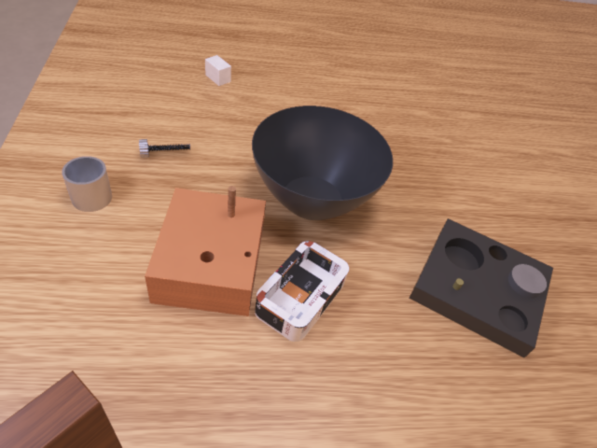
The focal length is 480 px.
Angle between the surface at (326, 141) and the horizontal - 61°
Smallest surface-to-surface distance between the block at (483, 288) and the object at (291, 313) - 8 centimetres
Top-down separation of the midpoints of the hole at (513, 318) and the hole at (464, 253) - 9 centimetres
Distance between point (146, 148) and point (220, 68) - 20 centimetres
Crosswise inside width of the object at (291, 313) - 4 centimetres
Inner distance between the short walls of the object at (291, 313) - 8 centimetres
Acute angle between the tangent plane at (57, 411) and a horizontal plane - 0°
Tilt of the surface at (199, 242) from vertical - 90°
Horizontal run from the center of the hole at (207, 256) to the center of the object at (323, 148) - 18 centimetres
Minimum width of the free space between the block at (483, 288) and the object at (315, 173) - 9 centimetres
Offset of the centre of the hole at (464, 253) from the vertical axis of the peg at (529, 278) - 7 centimetres
